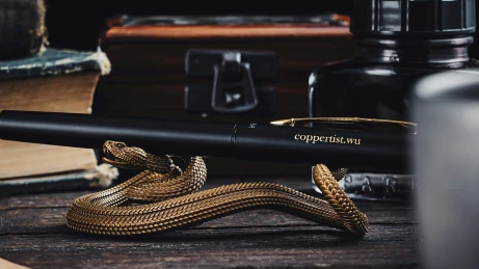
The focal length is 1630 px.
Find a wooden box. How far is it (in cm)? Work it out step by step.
Location: (216, 65)
Edge pixels: (100, 82), (351, 55)
Size in the image = √((351 − 100)² + (82 − 55)²) = 252 px
True size ≈ 10.4 cm
Depth = focal length × true size / size in the image = 1630 × 10.4 / 252 = 67.3 cm
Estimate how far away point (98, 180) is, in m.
0.635
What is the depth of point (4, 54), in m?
0.638
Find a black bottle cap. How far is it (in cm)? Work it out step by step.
Location: (414, 14)
Edge pixels: (352, 14), (474, 14)
Size in the image = 474 − 352 = 122 px
True size ≈ 4.4 cm
Depth = focal length × true size / size in the image = 1630 × 4.4 / 122 = 58.8 cm
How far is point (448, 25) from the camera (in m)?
0.595
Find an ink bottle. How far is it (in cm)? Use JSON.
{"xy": [394, 66], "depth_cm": 60.2}
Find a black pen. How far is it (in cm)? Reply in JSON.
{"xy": [212, 139], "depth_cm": 53.9}
